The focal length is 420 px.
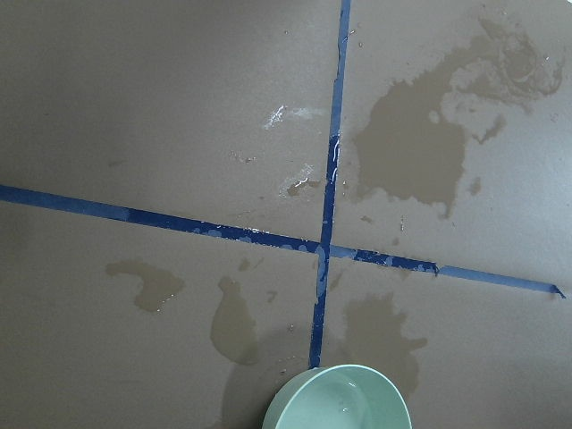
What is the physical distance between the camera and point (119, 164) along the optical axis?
0.295 m

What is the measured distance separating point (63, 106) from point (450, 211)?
0.354 m

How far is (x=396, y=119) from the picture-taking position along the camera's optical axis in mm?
408

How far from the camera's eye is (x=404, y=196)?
40.0cm

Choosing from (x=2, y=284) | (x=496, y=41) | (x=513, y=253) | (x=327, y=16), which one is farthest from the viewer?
(x=496, y=41)

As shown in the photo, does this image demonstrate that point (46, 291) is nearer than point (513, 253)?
Yes

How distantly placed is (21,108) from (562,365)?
57.3cm

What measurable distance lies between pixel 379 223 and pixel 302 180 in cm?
8.6

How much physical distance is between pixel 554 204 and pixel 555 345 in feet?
0.537

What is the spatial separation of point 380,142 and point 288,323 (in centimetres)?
19.0

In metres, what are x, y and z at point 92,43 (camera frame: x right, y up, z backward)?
(-0.139, 0.125, -0.298)

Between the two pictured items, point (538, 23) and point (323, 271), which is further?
point (538, 23)

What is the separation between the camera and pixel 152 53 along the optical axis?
315 mm

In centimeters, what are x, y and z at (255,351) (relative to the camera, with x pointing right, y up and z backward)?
(-2.4, -10.3, -31.9)

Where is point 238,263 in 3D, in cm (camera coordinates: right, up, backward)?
(-3.7, -3.6, -32.2)

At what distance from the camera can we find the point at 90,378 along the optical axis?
271mm

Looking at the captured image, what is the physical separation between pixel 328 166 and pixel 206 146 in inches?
4.28

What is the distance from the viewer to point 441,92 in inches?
17.31

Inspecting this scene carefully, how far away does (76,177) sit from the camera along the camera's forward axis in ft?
0.928

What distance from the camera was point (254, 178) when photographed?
0.337 m

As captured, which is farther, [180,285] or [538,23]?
[538,23]

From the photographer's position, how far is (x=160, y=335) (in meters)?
0.292

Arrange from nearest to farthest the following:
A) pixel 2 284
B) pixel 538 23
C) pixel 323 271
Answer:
1. pixel 2 284
2. pixel 323 271
3. pixel 538 23
